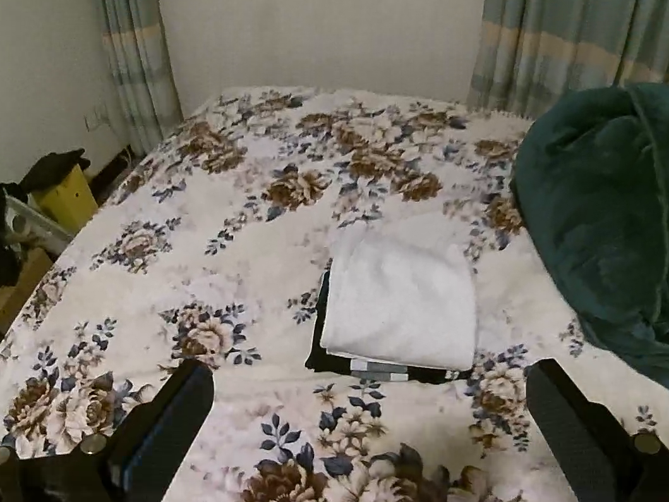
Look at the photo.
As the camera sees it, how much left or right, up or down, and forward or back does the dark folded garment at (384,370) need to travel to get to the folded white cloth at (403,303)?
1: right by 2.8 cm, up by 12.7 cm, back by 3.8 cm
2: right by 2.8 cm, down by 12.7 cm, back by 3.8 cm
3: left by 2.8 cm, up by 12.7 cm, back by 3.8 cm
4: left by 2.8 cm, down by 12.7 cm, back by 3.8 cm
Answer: 1
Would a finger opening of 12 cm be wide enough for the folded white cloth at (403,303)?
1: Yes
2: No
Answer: 2
